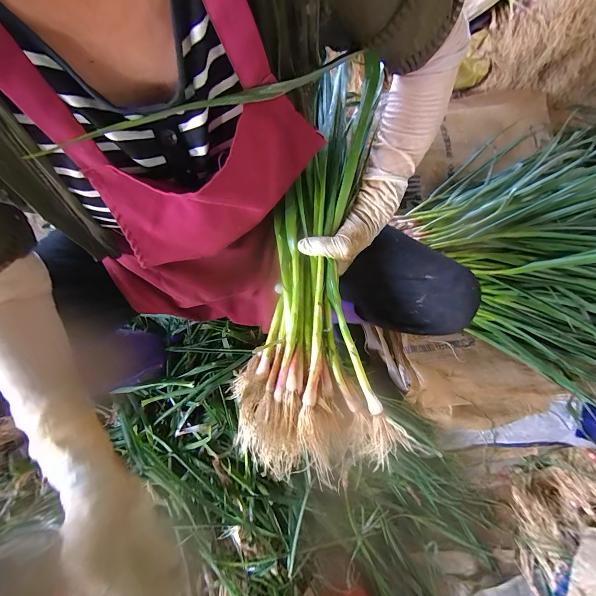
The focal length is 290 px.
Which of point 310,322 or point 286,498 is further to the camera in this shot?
point 286,498

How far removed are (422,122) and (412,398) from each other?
56.5cm

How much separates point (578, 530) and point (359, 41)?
3.252ft

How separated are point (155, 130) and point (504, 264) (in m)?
0.698

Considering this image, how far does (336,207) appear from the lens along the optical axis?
0.363 metres

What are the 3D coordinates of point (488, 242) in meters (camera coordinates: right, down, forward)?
(0.418, -0.122, 0.637)

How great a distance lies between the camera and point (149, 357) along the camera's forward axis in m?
0.621

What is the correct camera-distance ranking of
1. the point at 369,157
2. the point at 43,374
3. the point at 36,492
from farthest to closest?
the point at 36,492
the point at 369,157
the point at 43,374

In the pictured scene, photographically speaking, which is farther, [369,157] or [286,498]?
[286,498]

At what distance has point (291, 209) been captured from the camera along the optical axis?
0.362 m

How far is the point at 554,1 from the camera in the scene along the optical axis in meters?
0.736

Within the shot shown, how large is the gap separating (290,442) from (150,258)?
0.887 feet

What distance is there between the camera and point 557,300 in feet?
2.130

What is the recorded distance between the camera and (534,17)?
773 mm

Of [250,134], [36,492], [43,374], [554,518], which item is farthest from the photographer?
[554,518]

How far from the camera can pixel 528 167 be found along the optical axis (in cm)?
72.4

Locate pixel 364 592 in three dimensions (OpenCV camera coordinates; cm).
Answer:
(13.8, 60.9, 60.1)

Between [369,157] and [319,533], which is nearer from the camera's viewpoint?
[369,157]

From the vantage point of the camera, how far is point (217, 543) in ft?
1.888

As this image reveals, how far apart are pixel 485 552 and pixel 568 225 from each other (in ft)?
2.465

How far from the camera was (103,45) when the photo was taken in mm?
174

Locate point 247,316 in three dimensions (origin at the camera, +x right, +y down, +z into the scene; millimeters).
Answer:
(-102, 38, 582)

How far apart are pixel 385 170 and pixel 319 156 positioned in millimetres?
84
